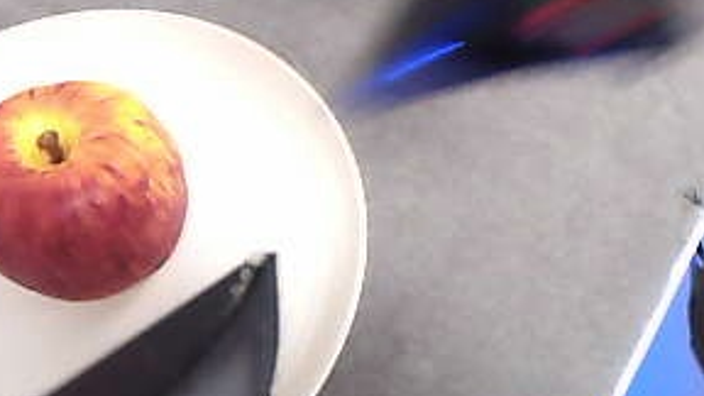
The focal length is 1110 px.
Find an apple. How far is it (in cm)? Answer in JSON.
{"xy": [72, 196], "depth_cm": 34.8}
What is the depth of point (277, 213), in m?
0.416
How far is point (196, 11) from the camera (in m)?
0.475
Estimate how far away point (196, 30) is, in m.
0.436
